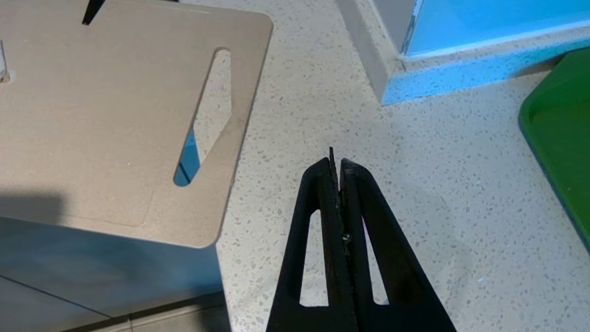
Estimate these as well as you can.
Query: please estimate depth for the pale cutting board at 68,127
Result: 38.1 cm
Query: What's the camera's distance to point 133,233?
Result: 33.7 cm
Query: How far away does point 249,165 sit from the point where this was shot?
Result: 36.9 cm
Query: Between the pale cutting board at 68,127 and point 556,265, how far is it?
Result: 42.1 cm
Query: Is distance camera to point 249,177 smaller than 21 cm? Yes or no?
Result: no
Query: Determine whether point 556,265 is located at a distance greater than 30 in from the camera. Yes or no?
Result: no
